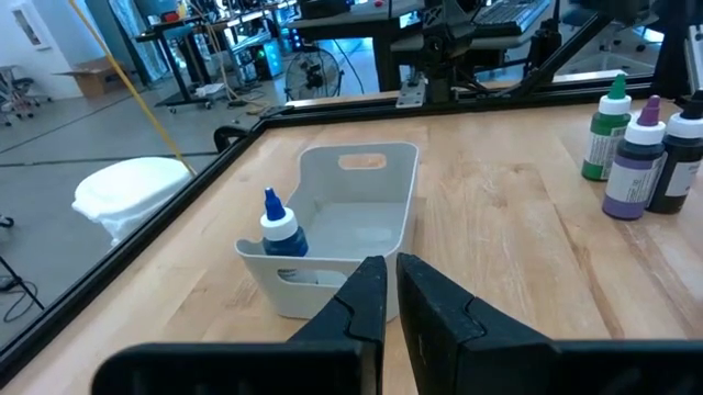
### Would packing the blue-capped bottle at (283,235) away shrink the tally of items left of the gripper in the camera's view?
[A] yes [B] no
A

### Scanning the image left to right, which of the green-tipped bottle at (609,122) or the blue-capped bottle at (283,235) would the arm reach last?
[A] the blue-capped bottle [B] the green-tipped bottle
B

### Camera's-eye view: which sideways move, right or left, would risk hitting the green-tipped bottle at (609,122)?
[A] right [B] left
A

